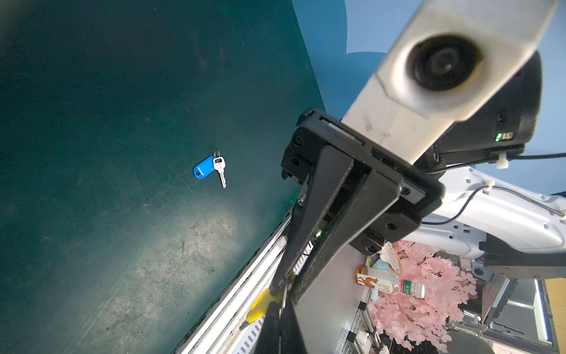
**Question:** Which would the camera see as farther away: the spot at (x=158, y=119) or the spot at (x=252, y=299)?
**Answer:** the spot at (x=252, y=299)

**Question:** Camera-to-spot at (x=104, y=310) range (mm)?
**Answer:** 249 mm

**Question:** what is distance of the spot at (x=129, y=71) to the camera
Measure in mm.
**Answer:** 268 mm

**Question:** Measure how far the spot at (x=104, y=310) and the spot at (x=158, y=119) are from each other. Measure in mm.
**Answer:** 247 mm

